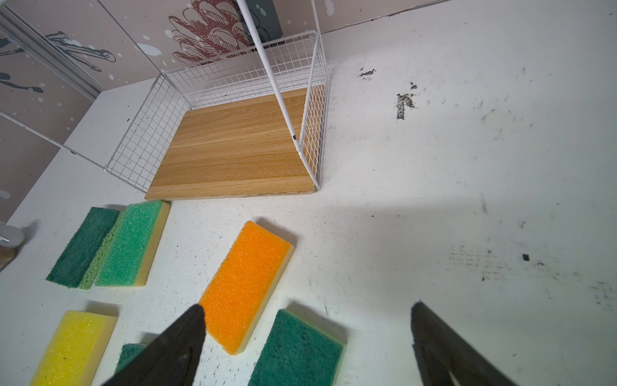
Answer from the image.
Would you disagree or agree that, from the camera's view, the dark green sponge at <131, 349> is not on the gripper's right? Agree
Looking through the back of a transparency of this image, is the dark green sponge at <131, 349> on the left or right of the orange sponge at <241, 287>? Right
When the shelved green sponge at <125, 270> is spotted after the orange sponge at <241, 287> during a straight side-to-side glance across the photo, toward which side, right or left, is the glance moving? Left
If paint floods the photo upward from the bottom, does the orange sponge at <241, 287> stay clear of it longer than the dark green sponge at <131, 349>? Yes
